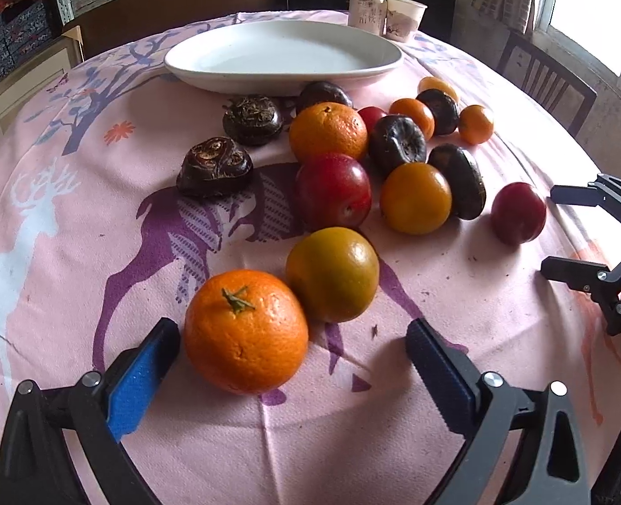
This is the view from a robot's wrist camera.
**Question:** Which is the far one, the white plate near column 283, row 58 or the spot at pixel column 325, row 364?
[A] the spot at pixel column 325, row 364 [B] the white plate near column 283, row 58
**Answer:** B

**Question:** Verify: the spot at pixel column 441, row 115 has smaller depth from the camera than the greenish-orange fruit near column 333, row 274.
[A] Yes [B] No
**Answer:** B

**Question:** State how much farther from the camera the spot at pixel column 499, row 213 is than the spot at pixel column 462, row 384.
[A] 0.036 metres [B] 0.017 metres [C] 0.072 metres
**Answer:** C

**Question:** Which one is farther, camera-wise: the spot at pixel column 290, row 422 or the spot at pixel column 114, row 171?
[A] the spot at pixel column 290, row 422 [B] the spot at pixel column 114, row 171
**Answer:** B

